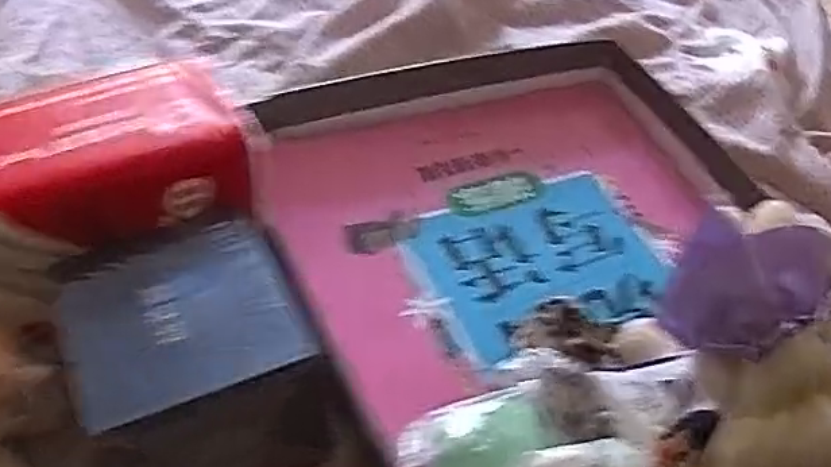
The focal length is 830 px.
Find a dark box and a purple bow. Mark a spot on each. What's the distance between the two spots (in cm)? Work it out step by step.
Dark box: at (203, 382), depth ≈ 24.9 cm
Purple bow: at (742, 296), depth ≈ 23.8 cm
Offset across the image ≈ 17.0 cm
Depth offset = 24.9 - 23.8 = 1.1 cm
Straight-line distance = √(offset across the image² + depth offset²) = √(17.0² + 1.1²) = 17.0 cm
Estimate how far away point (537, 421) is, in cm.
25.3
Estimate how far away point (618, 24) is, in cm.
47.9
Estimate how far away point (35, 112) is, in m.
0.30
